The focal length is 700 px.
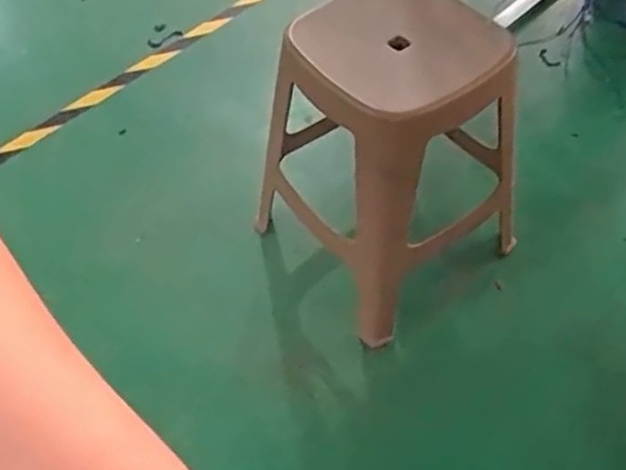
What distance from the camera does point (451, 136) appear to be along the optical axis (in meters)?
1.27

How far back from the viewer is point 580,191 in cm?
133.5

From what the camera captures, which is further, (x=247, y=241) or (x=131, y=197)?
(x=131, y=197)

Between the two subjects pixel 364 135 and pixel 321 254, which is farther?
pixel 321 254

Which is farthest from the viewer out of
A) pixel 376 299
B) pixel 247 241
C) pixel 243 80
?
pixel 243 80

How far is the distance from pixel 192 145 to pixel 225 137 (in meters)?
0.08

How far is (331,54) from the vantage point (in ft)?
3.38

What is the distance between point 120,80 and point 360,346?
2.848 feet

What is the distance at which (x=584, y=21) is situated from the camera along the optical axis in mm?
1640

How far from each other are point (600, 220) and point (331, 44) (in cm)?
65.1

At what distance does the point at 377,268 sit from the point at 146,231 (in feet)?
1.83

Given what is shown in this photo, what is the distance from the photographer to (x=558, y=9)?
1628 mm

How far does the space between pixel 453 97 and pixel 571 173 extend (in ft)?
1.89

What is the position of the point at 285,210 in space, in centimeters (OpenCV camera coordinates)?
(-5.0, -4.4, 125.7)

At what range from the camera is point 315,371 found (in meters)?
1.19

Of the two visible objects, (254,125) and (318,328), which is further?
(254,125)

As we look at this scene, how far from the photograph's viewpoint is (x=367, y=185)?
1.04 m

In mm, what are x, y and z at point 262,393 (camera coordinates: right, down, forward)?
(-91, 283, 1253)

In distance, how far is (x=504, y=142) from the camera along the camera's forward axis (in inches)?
42.72

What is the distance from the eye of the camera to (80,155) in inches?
60.57

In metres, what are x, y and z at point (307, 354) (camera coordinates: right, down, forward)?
(-0.010, 0.207, 1.210)

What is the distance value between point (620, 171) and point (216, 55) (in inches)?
35.67

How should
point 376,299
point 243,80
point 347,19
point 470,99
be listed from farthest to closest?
1. point 243,80
2. point 376,299
3. point 347,19
4. point 470,99
